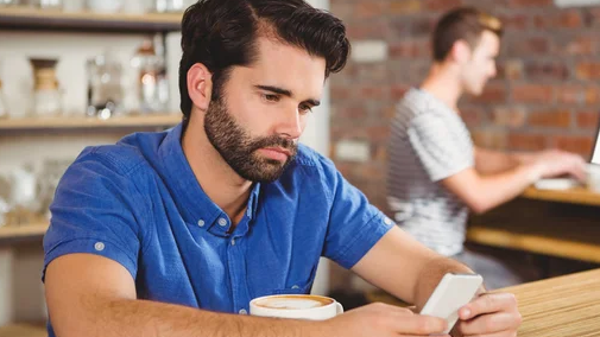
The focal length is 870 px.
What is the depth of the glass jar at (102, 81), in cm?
325.8
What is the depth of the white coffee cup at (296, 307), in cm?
116.1
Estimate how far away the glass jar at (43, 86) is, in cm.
311.1
